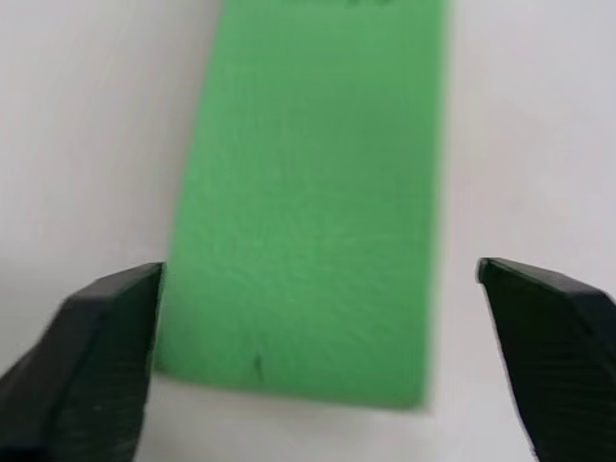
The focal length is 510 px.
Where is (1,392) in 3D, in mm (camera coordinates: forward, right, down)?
(60, -37, 20)

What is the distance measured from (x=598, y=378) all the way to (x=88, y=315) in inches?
2.67

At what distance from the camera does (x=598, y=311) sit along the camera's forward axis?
0.230 ft

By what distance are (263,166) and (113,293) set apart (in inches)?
1.59

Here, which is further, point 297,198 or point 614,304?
point 297,198

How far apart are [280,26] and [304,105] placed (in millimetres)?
20

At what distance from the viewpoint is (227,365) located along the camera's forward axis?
3.54 inches

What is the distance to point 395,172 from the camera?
0.333 ft

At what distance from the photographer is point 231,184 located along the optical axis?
0.332 ft

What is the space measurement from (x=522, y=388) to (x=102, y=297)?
0.069 meters

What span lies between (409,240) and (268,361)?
0.114 ft

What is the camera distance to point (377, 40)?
0.110 m

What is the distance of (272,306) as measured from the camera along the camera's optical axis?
0.306ft

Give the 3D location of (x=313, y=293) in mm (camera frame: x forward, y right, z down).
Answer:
(94, 1, 11)

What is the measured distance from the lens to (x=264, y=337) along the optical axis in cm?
9.1

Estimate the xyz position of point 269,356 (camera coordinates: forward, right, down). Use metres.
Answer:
(0.090, -0.007, 0.022)

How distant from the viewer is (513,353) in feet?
0.294

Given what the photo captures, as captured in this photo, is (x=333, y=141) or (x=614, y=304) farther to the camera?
(x=333, y=141)

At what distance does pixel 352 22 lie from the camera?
0.364ft

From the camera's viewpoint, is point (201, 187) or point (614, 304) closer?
point (614, 304)

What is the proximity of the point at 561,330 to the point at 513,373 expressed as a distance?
1.9cm
